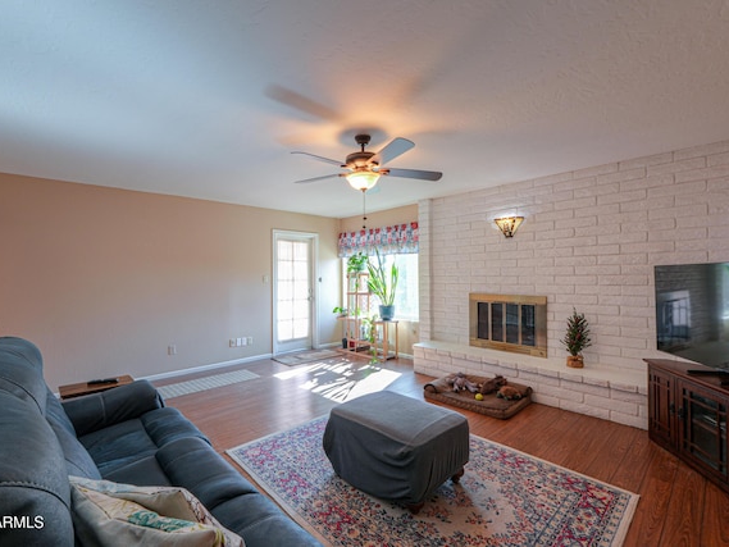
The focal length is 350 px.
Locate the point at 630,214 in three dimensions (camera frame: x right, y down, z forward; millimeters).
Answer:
(2563, -567, 3366)

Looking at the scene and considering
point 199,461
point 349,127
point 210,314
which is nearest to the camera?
point 199,461

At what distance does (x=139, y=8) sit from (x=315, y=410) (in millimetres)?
3238

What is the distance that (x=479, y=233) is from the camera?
14.9ft

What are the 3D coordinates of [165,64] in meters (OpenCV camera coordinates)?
(-1.03, -1.08, 1.80)

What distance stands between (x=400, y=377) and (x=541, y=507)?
103 inches

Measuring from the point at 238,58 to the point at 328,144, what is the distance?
1.17 meters

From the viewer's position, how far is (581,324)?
363cm

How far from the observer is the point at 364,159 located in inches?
102

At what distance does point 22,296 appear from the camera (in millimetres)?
3665

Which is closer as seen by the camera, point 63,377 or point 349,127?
point 349,127

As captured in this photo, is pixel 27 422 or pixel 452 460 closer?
pixel 27 422

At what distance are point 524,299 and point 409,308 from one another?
2.03 metres

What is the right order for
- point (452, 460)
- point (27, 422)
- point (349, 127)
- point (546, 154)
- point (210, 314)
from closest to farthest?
1. point (27, 422)
2. point (452, 460)
3. point (349, 127)
4. point (546, 154)
5. point (210, 314)

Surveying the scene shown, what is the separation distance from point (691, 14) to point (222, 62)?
215 cm

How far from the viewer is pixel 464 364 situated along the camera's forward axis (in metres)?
4.33

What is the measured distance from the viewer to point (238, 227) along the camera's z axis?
5.34 m

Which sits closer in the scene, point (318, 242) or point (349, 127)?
point (349, 127)

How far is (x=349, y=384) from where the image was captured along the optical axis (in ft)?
14.0

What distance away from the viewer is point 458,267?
4.79m

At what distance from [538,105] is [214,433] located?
11.7 ft

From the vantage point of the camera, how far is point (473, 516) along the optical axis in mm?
1988

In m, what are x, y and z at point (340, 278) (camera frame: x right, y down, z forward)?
(-0.48, 0.10, 6.77)
